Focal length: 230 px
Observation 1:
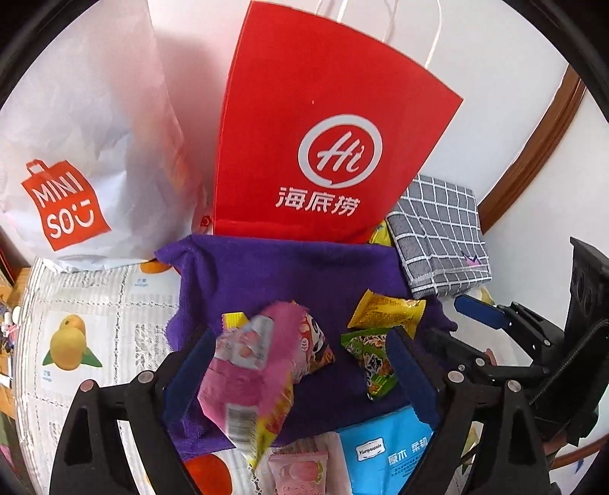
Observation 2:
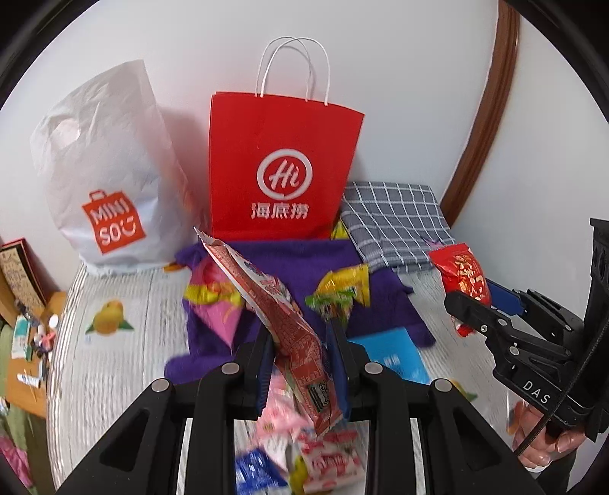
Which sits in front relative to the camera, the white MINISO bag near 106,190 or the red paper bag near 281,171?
white MINISO bag
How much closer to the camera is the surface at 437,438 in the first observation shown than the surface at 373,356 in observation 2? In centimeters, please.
20.2
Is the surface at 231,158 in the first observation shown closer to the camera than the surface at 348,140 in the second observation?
Yes
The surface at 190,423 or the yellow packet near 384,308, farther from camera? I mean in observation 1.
yellow packet near 384,308
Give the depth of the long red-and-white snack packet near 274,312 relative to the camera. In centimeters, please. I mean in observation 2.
11.0
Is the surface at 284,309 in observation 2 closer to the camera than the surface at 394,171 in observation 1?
Yes
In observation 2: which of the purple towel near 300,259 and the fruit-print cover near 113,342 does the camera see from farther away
purple towel
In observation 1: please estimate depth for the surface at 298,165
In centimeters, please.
20.7
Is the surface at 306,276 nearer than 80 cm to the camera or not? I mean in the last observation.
Yes
